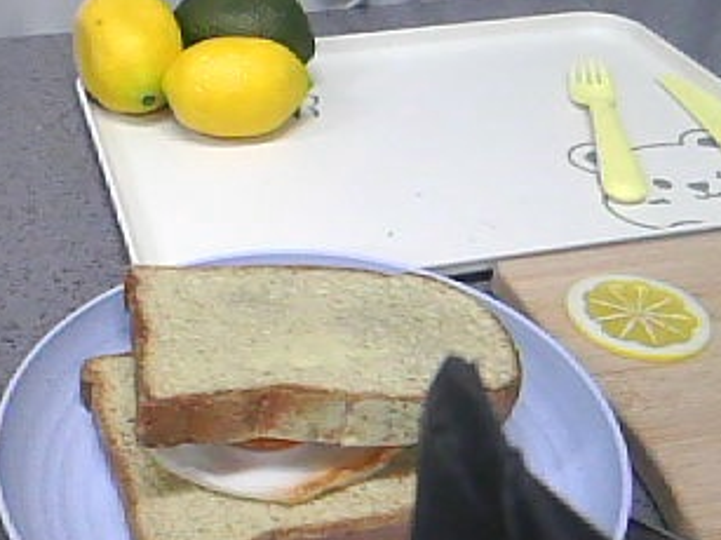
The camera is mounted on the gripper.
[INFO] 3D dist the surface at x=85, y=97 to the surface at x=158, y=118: 4.6 cm
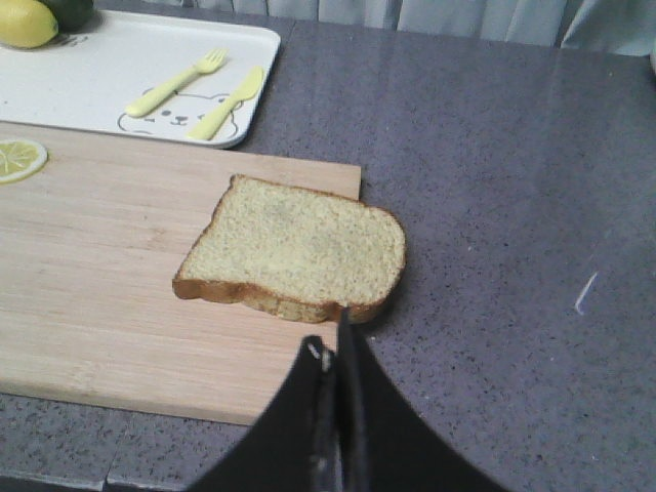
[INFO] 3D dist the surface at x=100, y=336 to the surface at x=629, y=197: 45.4 cm
